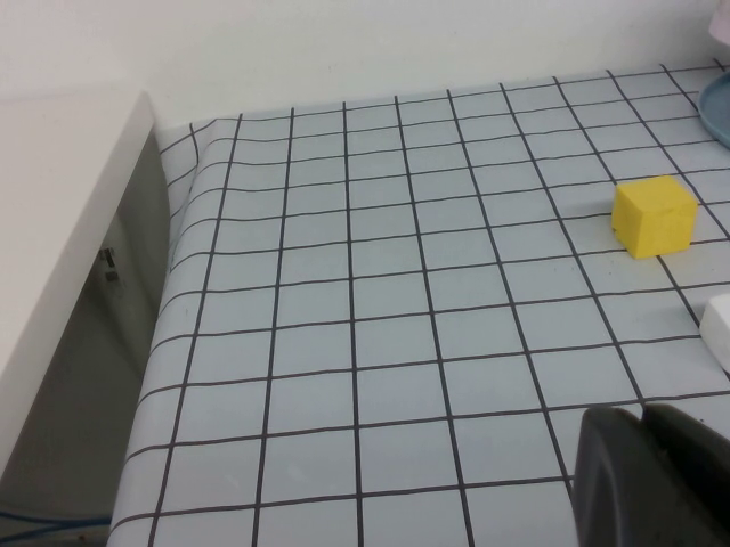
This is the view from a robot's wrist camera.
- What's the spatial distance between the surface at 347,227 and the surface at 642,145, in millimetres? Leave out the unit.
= 245
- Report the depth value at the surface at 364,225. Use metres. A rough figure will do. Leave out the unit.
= 0.50
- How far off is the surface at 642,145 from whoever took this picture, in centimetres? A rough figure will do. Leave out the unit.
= 55
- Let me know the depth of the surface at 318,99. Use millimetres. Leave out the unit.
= 667
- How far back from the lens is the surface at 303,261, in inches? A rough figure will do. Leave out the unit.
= 19
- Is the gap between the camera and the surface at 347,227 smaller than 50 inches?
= Yes
